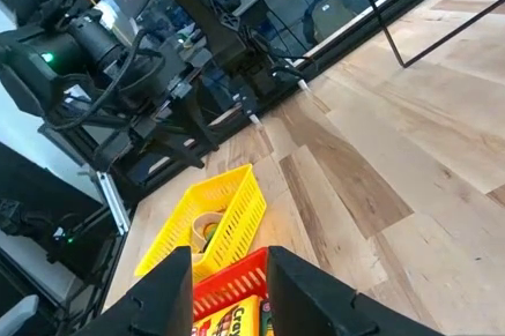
In camera depth, does carrying the red basket at [237, 282] to the yellow basket at [209, 196] take it farther from the lens or closer to the lens?
[A] closer
[B] farther
B

Approaching the red basket at [237, 282]: gripper up or down in frame?
[A] up
[B] down
B

I need the image direction: is the red basket at [237, 282] up or down from the yellow basket at [209, 196] in this shot?
[A] up
[B] down
B

